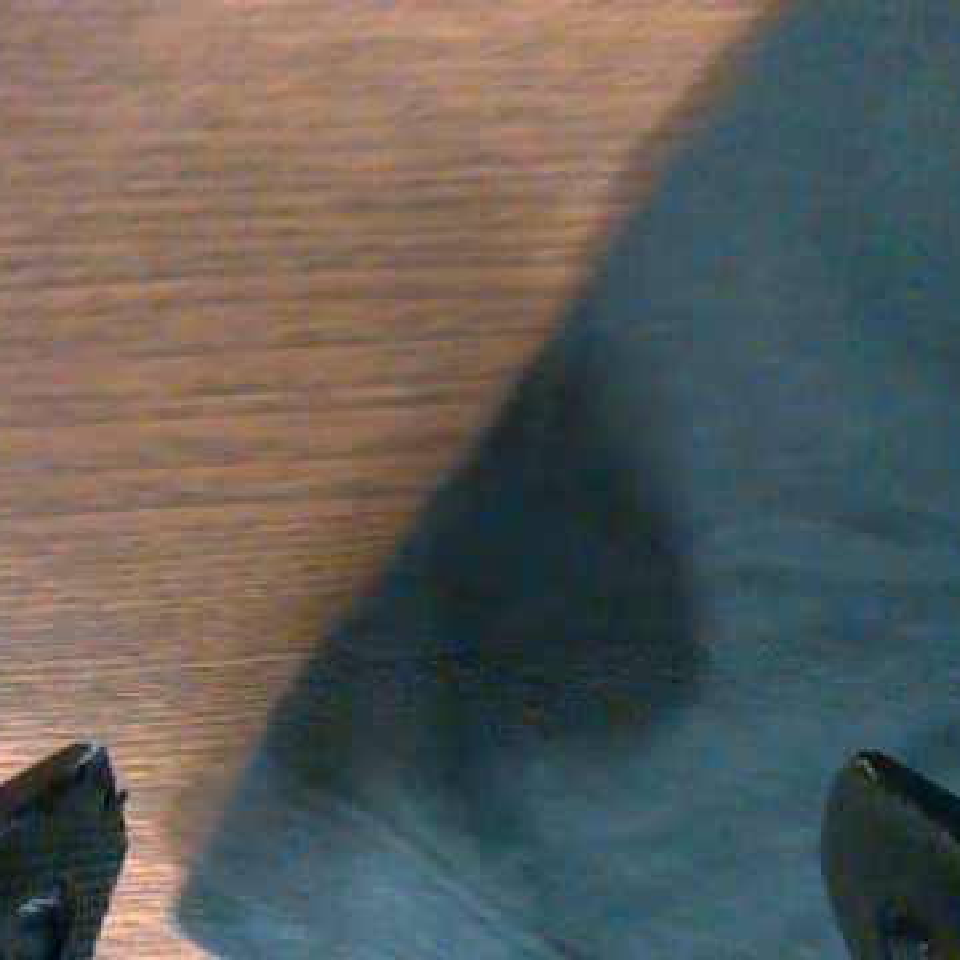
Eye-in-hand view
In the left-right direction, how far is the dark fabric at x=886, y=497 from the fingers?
6.1 cm to the right
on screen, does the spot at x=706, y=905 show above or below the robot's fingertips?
Below
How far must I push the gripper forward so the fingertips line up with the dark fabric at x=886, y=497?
Around 4.4 cm
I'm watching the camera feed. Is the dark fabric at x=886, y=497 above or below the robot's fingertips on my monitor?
Above
